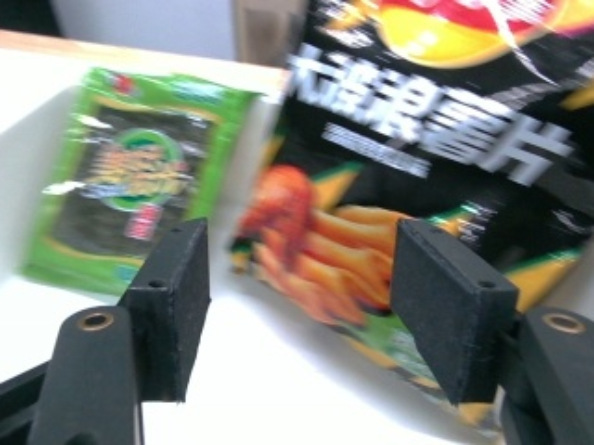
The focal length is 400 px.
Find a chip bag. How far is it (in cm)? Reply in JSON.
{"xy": [468, 119], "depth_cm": 13.2}
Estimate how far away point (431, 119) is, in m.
0.136
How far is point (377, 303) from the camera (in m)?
0.155
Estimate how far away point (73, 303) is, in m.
0.232
